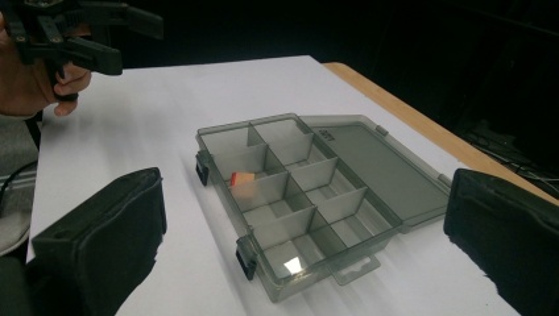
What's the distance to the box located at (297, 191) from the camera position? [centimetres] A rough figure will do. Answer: Somewhere near 28 cm.
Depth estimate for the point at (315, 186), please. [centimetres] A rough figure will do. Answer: That's 33 cm.
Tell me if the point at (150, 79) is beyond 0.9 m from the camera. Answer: Nope.
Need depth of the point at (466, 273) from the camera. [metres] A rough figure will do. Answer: Estimated at 0.27 m.
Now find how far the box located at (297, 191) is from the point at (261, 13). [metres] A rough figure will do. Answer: Straight line: 0.72 m.
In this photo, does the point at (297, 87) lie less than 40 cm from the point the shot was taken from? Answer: Nope.
